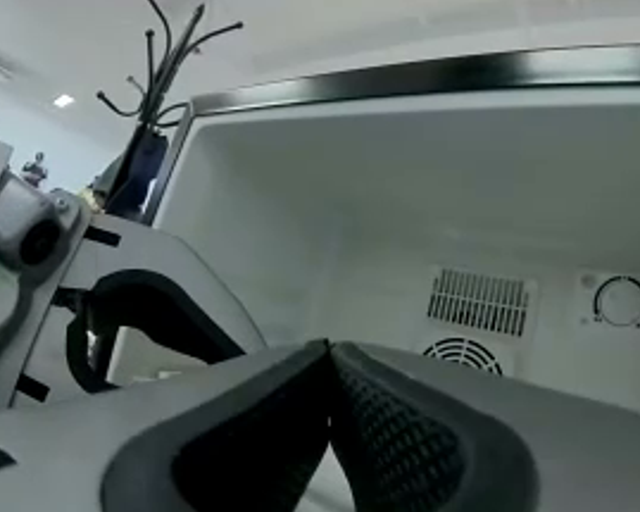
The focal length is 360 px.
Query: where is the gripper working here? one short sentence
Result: It's indoors, at the opening of a white, fridge-like compartment.
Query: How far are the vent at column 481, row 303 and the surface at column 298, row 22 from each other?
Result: 4.780 metres
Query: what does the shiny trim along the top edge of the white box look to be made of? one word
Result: Metal
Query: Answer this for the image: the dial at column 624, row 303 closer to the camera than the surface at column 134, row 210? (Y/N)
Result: Y
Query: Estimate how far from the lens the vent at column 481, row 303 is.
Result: 0.328 metres
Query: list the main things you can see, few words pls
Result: gripper fingers, white compartment, vents, dial, coat rack, ceiling light
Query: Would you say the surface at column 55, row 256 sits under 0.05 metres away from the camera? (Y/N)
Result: N
